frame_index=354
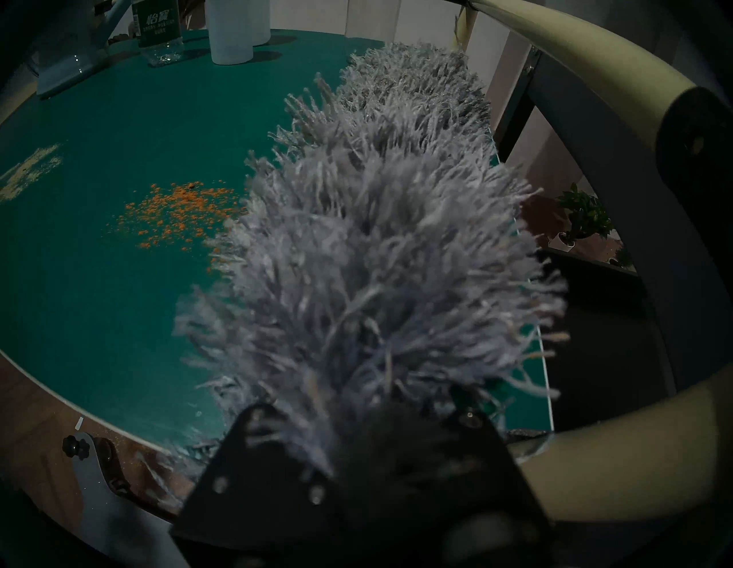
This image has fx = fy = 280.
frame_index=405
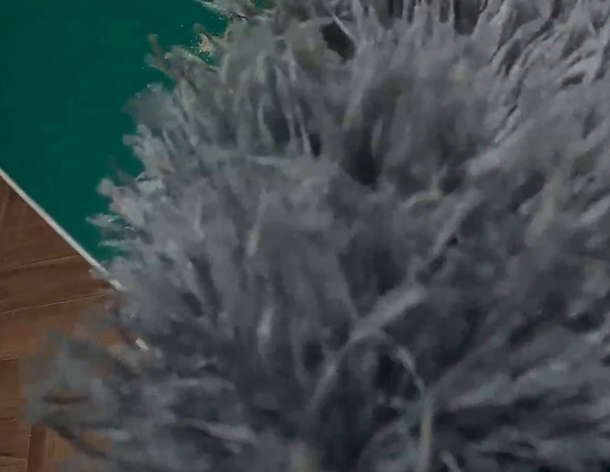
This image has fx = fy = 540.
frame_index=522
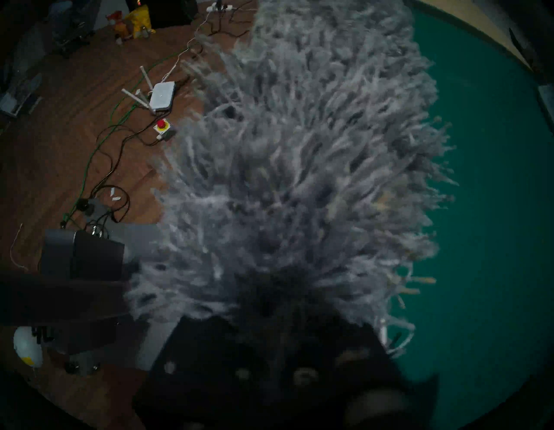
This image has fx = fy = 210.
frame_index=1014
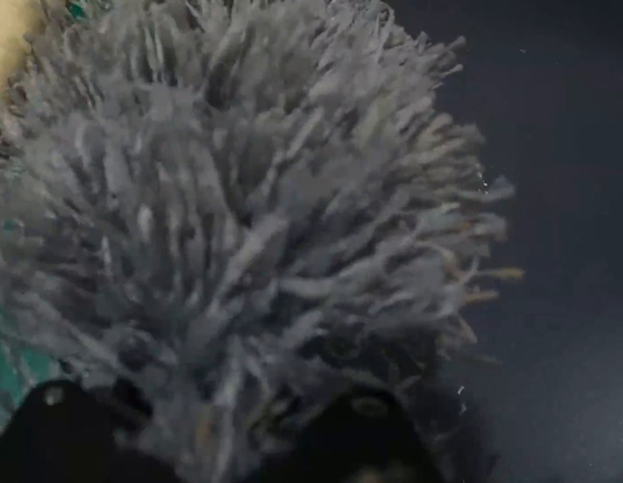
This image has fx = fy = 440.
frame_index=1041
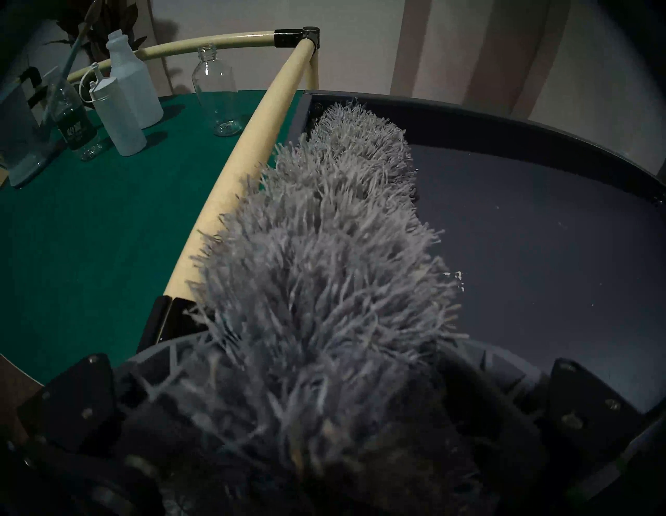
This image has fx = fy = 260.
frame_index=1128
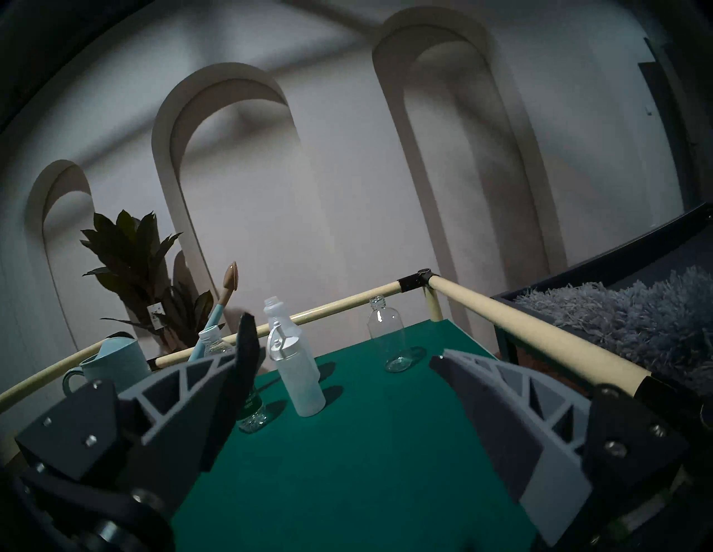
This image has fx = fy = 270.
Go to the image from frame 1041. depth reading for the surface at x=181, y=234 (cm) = 28.5
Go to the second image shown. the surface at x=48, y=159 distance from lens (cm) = 18.3
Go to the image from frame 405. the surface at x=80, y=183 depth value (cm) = 17.4
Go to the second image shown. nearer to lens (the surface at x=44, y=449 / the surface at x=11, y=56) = surface at x=11, y=56
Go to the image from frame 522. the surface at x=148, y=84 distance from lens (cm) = 110.4
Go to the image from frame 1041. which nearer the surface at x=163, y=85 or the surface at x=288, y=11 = surface at x=288, y=11
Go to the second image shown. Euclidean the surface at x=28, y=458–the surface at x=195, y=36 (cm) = 101.4
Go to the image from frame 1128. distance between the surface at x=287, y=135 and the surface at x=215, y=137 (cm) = 45.2
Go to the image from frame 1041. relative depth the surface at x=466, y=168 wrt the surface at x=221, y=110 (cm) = -8.0
